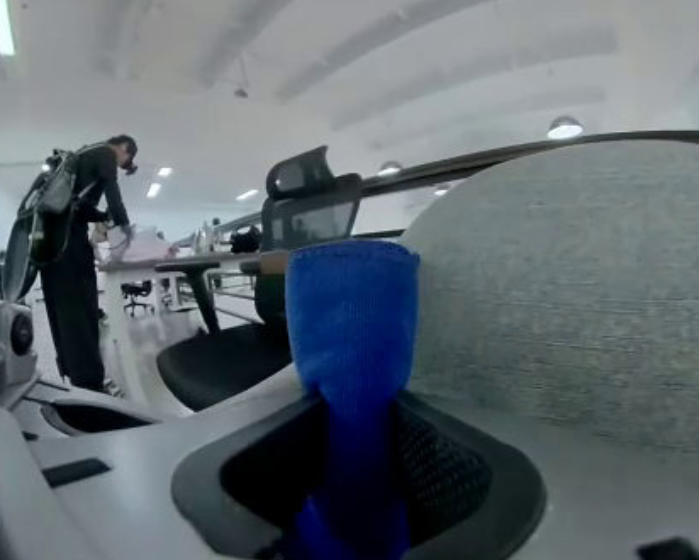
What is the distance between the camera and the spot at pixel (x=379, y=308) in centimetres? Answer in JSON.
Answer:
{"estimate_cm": 10.3}
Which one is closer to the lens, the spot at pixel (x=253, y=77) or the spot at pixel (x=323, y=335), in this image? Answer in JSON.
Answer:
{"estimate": "spot at pixel (x=323, y=335)"}
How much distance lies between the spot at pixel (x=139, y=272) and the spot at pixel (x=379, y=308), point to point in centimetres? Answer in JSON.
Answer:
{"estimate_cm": 103.6}
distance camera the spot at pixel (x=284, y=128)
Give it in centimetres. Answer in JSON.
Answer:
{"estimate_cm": 458.6}
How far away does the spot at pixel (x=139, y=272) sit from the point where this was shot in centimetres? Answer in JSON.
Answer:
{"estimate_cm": 79.3}
